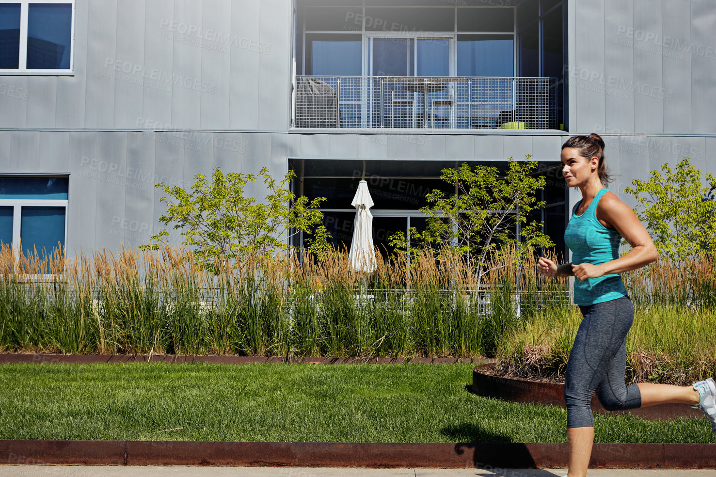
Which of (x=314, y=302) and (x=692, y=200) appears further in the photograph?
(x=692, y=200)

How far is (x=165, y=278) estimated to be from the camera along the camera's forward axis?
8.55 m

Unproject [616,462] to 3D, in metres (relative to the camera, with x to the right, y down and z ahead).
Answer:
(1.67, 1.44, 4.20)

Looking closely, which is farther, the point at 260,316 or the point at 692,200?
the point at 692,200

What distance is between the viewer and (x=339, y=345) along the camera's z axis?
8286mm

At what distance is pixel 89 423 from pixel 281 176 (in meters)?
9.82

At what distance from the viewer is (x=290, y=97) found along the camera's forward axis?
1466 centimetres

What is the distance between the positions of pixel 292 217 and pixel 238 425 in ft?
26.9

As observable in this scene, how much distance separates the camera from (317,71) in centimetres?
1802

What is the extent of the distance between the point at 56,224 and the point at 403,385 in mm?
10580

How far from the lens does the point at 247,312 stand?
8354mm

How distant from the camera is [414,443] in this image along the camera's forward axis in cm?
422

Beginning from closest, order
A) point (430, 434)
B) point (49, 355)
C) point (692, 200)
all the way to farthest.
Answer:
point (430, 434) < point (49, 355) < point (692, 200)

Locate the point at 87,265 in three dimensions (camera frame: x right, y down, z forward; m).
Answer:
(-3.61, 0.36, 8.61)

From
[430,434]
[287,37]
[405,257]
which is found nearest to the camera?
[430,434]

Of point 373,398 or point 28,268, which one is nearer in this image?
point 373,398

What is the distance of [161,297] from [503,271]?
178 inches

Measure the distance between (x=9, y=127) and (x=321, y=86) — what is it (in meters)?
7.06

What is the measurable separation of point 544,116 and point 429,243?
14.3ft

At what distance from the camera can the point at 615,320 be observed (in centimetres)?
346

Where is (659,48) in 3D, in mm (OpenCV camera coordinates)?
(6722, -4249, 14513)

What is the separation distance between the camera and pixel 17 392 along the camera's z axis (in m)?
6.04

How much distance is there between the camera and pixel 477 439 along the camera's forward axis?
177 inches
